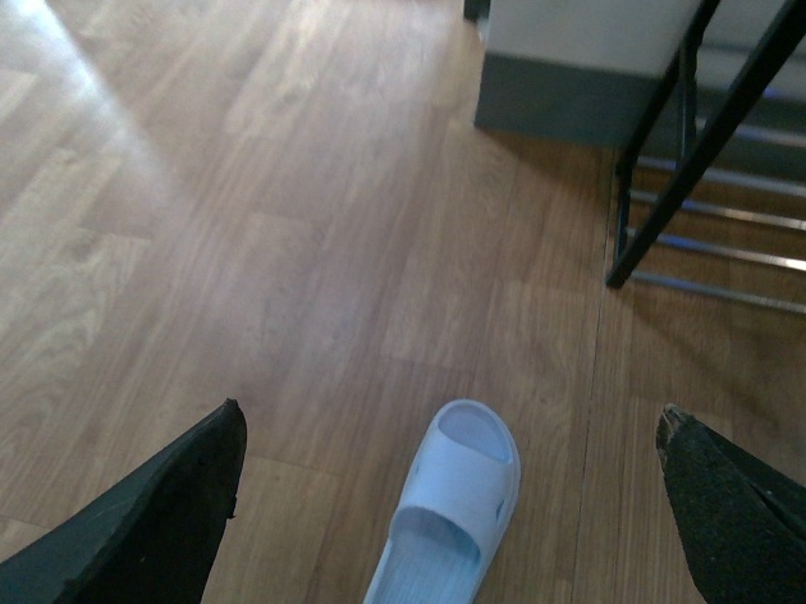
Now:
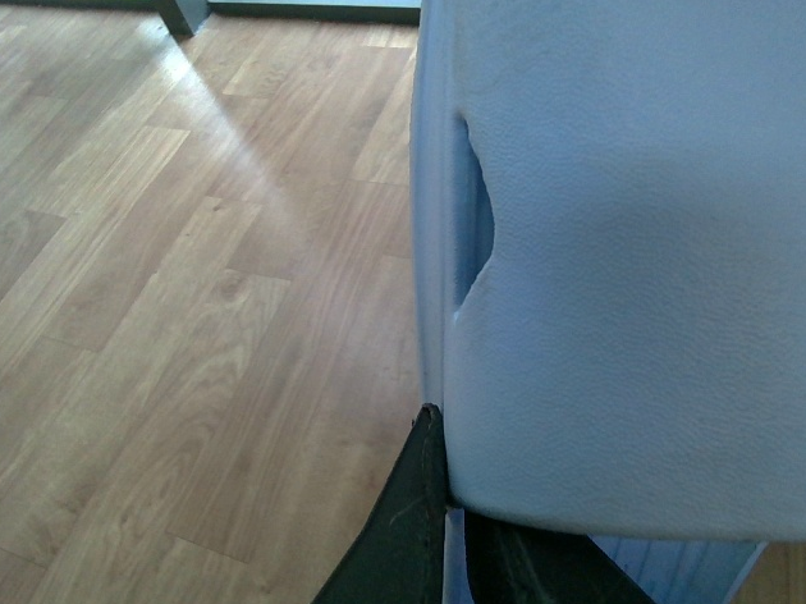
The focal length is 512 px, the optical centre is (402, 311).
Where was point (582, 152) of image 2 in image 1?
out of view
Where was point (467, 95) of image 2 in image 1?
moved
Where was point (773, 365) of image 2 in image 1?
out of view
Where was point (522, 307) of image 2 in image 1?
moved
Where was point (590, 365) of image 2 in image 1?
moved
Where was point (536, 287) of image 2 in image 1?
moved
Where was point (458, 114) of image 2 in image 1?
moved
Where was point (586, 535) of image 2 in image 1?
on the gripper
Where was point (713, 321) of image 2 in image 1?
out of view
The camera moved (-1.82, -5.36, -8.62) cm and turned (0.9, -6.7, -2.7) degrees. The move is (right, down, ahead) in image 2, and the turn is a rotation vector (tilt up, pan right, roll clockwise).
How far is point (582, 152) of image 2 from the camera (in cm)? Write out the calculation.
In image 1: out of view, so can't triangulate
Estimated depth ≈ 6.4 cm
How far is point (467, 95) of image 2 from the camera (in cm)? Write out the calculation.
In image 1: it moved, so can't triangulate
Estimated depth ≈ 7.2 cm
